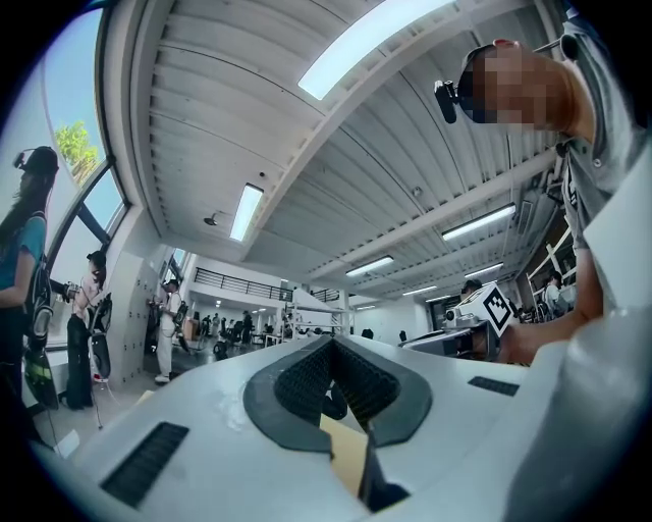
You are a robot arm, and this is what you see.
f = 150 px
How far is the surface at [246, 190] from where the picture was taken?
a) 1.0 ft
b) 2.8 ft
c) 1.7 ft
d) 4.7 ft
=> d)
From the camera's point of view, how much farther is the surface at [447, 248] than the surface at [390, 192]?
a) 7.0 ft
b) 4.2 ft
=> b)
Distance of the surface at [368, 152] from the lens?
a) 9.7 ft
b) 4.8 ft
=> b)
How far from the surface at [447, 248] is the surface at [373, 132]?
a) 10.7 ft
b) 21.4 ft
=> a)
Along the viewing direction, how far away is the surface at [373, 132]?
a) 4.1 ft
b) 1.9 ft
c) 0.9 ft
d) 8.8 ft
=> a)
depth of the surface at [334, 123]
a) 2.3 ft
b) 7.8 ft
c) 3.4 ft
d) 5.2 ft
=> c)
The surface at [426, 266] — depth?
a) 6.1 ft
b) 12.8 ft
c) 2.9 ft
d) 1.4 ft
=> b)
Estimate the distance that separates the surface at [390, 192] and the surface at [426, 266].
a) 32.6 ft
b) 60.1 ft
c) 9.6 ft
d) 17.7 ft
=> c)
